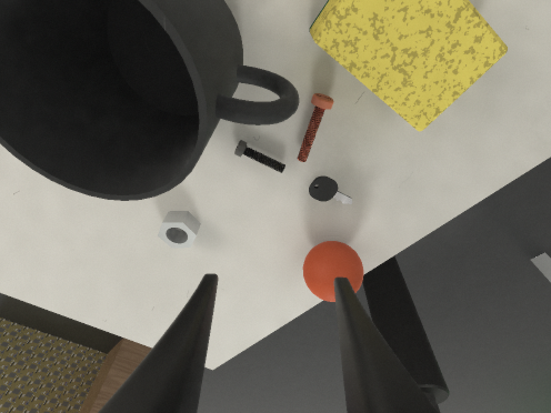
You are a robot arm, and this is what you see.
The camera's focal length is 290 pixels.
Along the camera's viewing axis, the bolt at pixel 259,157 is 0.225 meters out.
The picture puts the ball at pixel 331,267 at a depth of 0.246 meters.
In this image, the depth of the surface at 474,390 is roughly 2.139 meters.
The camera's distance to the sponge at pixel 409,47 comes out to 0.147 meters.
